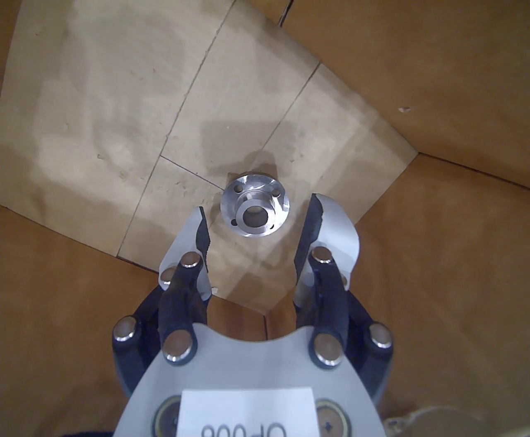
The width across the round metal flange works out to 54 mm.
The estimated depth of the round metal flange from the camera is 149 mm.
